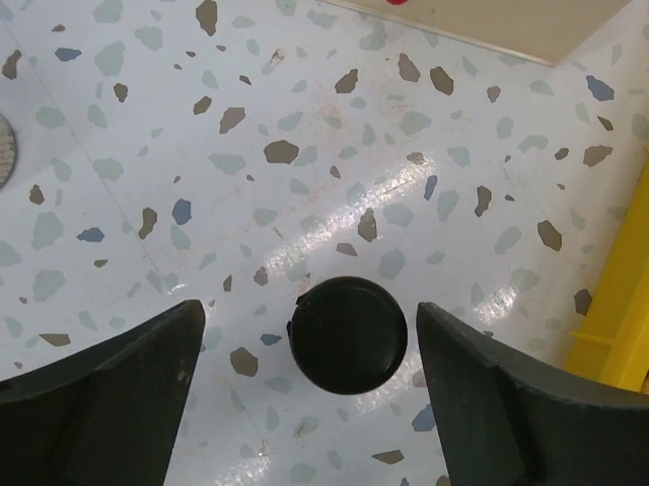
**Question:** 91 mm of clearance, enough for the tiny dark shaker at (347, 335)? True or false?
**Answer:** True.

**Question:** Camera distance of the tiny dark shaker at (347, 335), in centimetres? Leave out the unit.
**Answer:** 13.4

